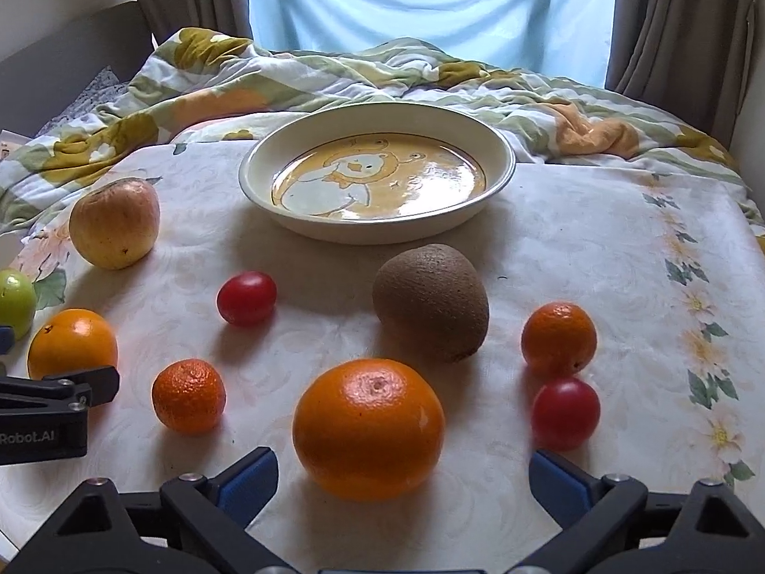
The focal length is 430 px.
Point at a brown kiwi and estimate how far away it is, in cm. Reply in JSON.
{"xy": [428, 293], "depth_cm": 19.4}
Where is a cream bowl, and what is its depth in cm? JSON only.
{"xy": [453, 129], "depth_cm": 33.1}
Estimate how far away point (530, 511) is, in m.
0.166
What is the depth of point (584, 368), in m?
0.208
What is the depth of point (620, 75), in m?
1.046
